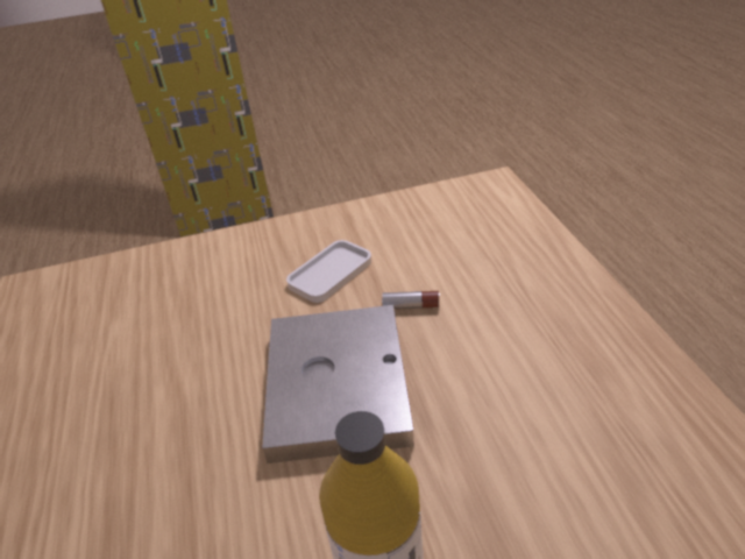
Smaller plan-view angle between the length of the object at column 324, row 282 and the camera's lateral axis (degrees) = 50°
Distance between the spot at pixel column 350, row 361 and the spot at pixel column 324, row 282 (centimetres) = 17.4 centimeters
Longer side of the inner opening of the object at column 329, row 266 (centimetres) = 10.7 centimeters
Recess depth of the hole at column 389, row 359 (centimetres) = 0.8 centimeters
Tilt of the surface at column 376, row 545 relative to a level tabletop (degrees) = 90°
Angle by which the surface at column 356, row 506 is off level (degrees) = 64°
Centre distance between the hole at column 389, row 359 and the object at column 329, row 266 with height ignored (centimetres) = 20.5 centimeters
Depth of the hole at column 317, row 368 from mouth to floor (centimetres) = 0.7 centimeters
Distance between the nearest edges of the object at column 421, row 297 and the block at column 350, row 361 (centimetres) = 1.5 centimeters
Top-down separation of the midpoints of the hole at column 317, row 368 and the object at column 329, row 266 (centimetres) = 19.8 centimeters
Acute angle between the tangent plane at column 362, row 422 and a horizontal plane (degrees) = 0°
